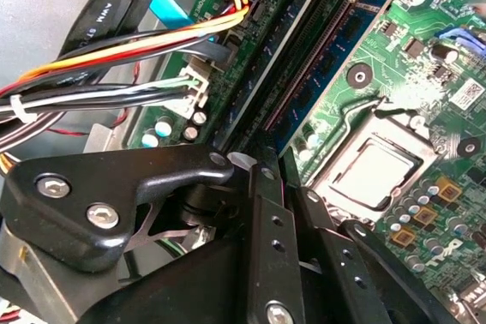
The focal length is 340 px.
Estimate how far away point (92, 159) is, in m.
0.089
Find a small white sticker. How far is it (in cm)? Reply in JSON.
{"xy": [471, 92], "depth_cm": 16.1}
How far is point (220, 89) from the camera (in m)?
0.152
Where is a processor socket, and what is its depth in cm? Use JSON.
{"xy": [385, 156], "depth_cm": 17.3}
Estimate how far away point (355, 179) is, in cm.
18.0
